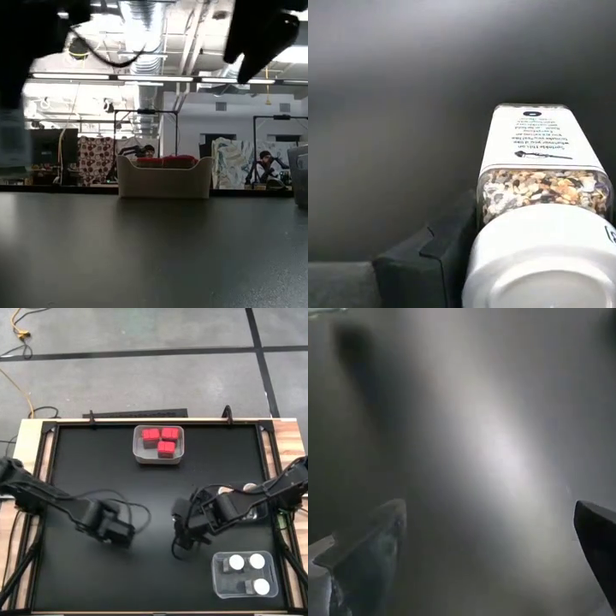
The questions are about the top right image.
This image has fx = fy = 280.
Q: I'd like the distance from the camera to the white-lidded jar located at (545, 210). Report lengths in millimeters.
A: Approximately 72 mm
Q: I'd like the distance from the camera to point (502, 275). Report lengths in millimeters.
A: Approximately 65 mm
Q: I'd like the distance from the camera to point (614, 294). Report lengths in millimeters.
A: Approximately 60 mm
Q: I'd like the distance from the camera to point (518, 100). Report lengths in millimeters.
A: Approximately 170 mm
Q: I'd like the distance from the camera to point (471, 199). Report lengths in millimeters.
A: Approximately 94 mm
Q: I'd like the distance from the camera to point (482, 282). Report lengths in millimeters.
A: Approximately 66 mm
